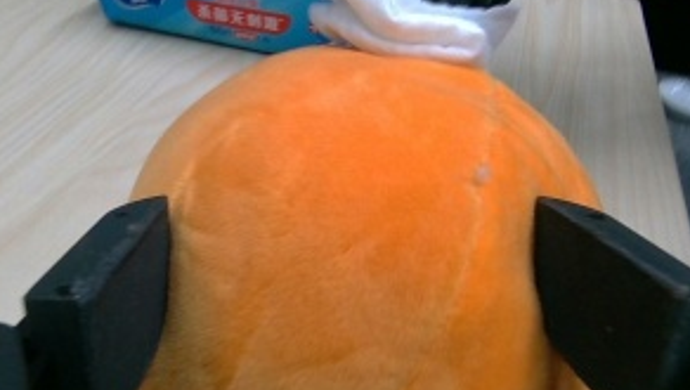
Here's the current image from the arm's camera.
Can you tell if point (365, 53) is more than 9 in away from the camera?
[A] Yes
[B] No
B
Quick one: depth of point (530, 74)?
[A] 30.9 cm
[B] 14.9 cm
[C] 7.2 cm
A
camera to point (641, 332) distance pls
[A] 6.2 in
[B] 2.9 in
B
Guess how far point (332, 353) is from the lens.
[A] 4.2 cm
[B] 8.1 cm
B
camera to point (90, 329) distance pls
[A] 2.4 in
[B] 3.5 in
A
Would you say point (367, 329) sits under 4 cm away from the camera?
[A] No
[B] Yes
A
